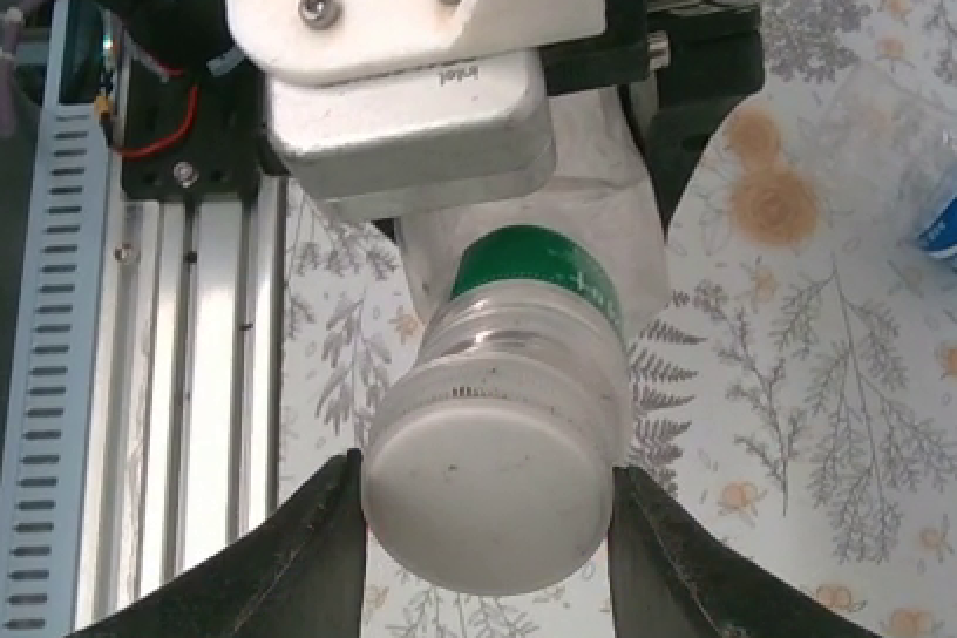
> Any idea how wide the white cap at x=489, y=456 is?
3.7cm
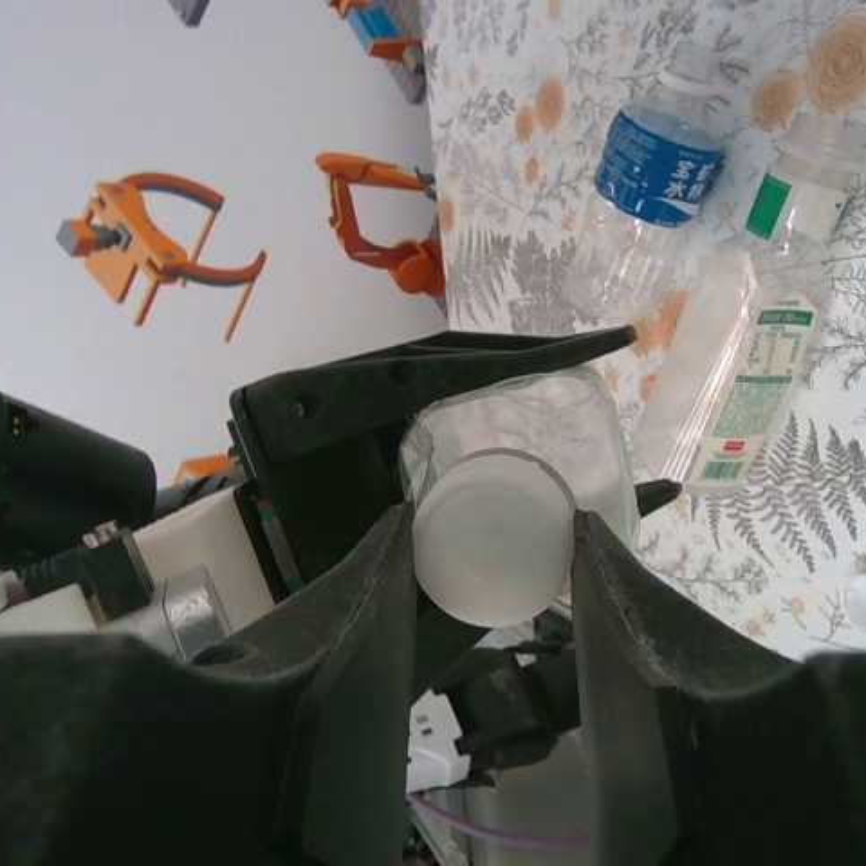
> Any idea how wide the blue label at x=657, y=179 is?
6.3cm
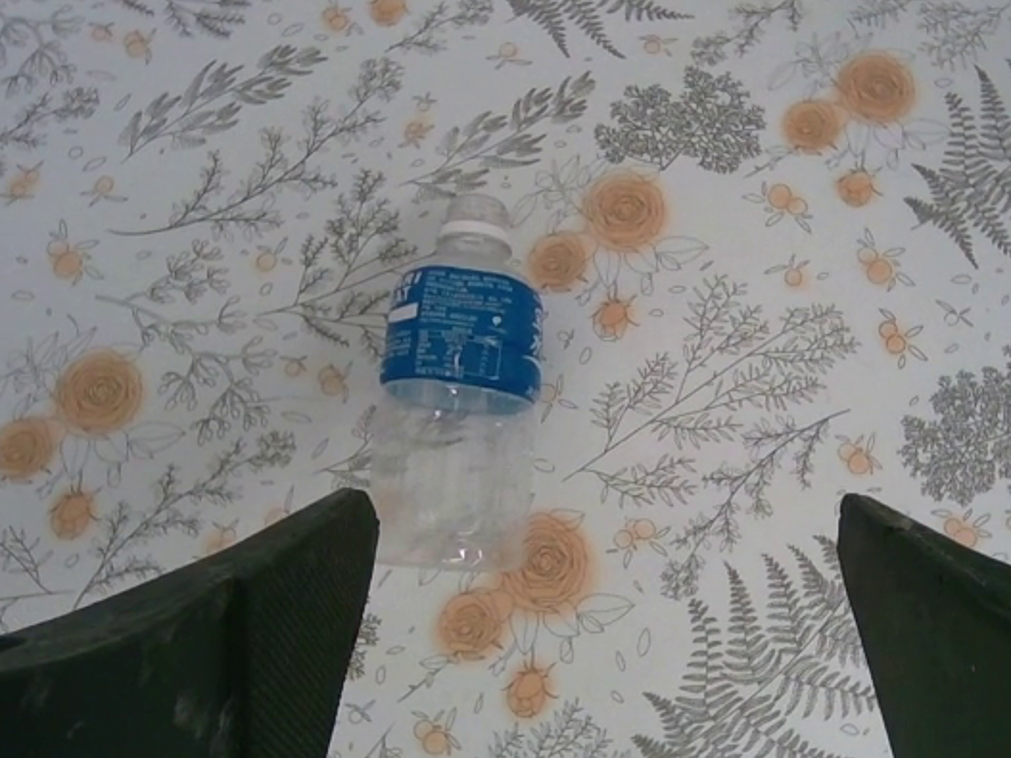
> Any idea how wide the bottle at x=453, y=428 is?
6.4cm
